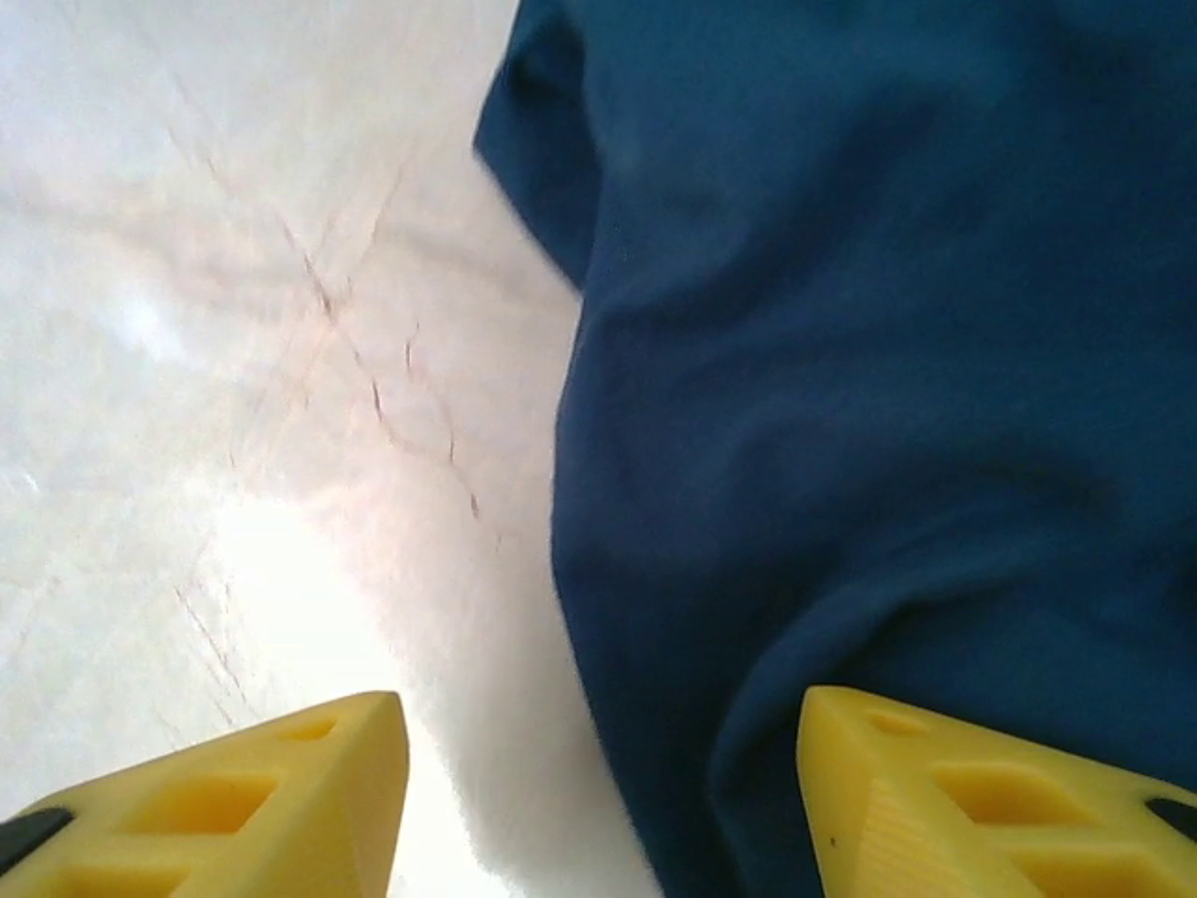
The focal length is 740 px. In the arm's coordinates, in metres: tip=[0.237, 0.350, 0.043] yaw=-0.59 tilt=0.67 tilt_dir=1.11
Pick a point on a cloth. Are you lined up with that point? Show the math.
Cloth: at (874, 244)
Going straight down, the gripper lands at: (612, 710)
Offset right in the image ≈ 0.038 m
Offset up in the image ≈ 0.062 m
Image right, in the arm's axes = (cos(yaw), sin(yaw)) = (cos(-0.59), sin(-0.59)) = (0.831, -0.556)
Image up, in the arm's axes = (-sin(yaw), cos(yaw)) = (0.556, 0.831)
Move = offset right · image right + offset up · image up = 0.038 · (0.831, -0.556) + 0.062 · (0.556, 0.831) = (0.066, 0.030) m
Goal = tip + move = (0.237, 0.350) + (0.066, 0.030) = (0.303, 0.380) m
Length of the move = √(0.066² + 0.030²) = 0.072 m
Lined up (within 0.02 m)? 0.072 ≥ 0.02, so no
